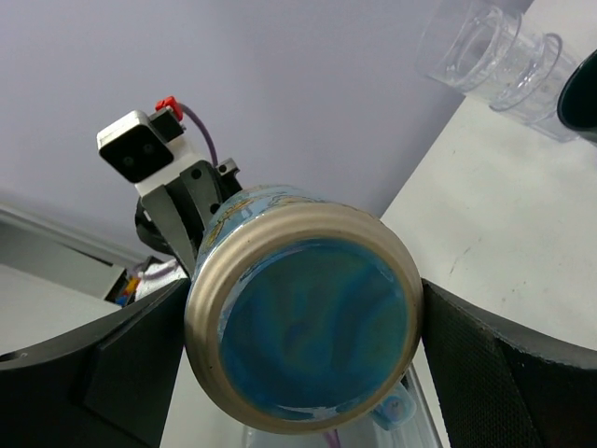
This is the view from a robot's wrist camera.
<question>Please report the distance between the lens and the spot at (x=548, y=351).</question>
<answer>6.8 centimeters</answer>
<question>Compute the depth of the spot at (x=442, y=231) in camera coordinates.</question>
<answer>53.3 centimeters</answer>
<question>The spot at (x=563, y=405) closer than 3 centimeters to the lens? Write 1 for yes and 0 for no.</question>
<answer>0</answer>
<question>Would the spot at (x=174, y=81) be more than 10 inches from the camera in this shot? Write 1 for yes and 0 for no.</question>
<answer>1</answer>
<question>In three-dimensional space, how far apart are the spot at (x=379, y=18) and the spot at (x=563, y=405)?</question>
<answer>66.7 centimeters</answer>
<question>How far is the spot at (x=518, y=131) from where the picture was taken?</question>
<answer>47.2 centimeters</answer>
